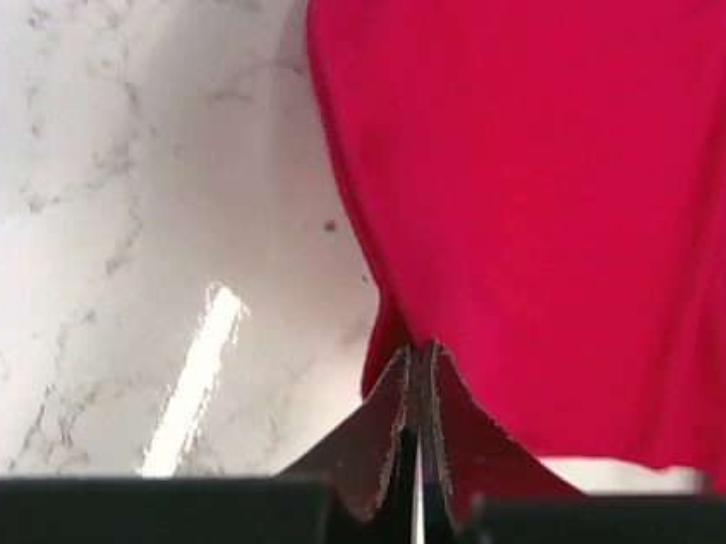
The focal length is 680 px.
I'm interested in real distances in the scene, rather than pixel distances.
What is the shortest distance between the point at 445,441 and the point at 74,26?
202 millimetres

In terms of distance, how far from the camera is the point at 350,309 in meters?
0.291

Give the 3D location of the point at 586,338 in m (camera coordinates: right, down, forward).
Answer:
(0.117, 0.035, 0.342)

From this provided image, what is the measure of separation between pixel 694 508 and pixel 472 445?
0.189 ft

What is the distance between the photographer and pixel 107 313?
0.248 metres

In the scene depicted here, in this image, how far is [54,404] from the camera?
24.5 centimetres

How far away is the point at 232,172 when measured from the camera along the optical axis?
0.259 meters

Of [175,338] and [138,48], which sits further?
[175,338]

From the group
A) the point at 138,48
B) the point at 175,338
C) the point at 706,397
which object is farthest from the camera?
the point at 706,397

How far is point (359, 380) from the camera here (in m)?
0.298

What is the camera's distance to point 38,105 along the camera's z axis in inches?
8.96

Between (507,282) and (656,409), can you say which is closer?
(507,282)

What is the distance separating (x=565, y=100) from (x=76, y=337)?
23.1 centimetres

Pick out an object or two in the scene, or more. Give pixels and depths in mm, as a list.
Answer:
- crimson t-shirt [641,120]: 332 mm

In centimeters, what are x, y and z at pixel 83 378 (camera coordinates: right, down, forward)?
(-9.9, 3.8, 24.8)

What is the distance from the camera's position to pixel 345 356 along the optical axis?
0.293m

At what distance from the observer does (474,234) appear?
299 millimetres

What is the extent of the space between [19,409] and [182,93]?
12.3cm
